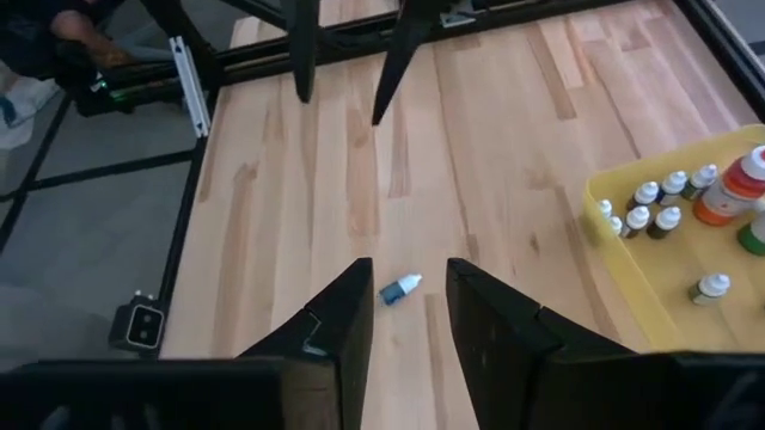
**Question:** For someone opposite the camera, to bring the white cap at (410, 282) closer to the single bottle at (711, 287), should I say move it to your right or left?
a: right b: left
**Answer:** b

**Question:** Which border of the frame, right or left, lies furthest from the single bottle at (711, 287)?
a: right b: left
**Answer:** b

